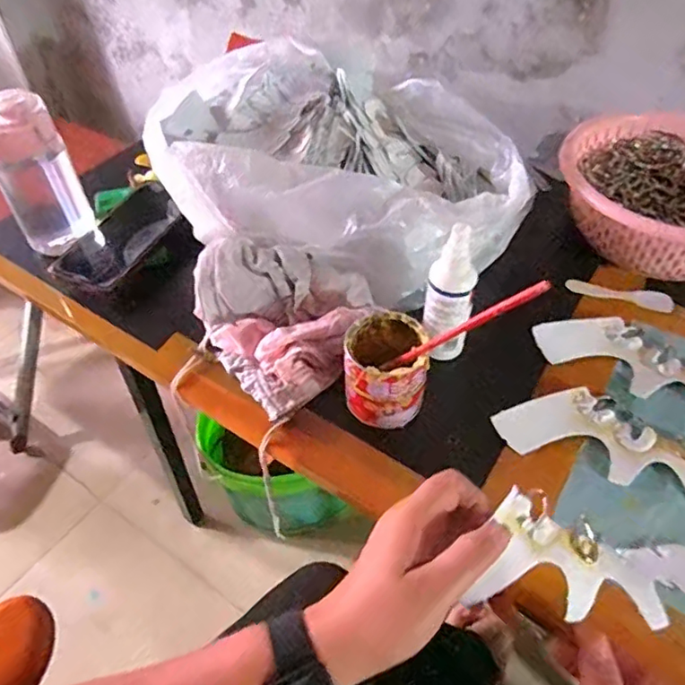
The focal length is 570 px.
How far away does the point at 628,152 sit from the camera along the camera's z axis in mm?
619

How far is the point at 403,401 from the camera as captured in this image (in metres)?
0.43

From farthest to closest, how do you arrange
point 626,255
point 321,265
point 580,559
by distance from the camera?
point 626,255 → point 321,265 → point 580,559

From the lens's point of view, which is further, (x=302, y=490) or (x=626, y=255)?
(x=302, y=490)

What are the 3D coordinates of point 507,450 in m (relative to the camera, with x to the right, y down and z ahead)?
(0.128, 0.084, 0.443)

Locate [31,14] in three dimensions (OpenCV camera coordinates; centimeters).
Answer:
(-68.6, -72.4, 126.5)

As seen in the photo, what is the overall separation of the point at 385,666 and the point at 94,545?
100.2cm

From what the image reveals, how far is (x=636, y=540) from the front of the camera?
40.1cm

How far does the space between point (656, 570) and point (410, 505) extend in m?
0.18

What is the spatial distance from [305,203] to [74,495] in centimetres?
96.2

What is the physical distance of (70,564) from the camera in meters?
1.11

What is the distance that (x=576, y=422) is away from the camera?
1.481 feet

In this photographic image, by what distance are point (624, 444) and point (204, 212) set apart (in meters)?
0.41

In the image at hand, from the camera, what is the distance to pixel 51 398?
4.453ft

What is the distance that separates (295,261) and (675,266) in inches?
13.99

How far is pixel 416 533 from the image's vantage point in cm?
32.3

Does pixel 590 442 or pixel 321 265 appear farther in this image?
pixel 321 265

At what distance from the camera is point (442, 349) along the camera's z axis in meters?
0.50

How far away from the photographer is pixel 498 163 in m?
0.56

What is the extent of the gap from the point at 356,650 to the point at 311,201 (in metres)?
0.36

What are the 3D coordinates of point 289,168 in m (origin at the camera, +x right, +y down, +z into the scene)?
(-0.048, -0.158, 0.519)

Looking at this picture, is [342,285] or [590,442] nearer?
[590,442]

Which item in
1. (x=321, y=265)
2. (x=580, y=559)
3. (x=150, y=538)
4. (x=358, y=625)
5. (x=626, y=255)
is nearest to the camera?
(x=358, y=625)
